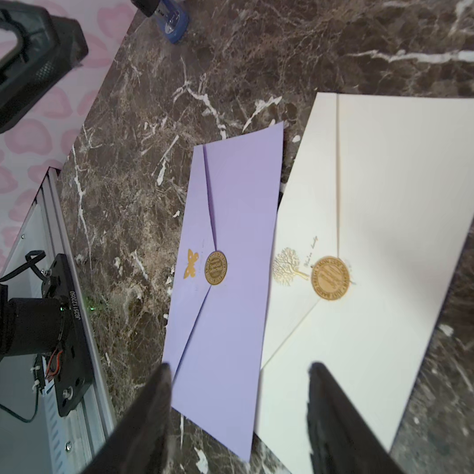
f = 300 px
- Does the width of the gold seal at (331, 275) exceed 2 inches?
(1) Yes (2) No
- 2
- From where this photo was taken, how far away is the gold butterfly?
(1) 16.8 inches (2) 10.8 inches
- 2
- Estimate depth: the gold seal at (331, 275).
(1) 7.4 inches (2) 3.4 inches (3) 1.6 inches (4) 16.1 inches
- 1
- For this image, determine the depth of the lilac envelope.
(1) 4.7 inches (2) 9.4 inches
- 2
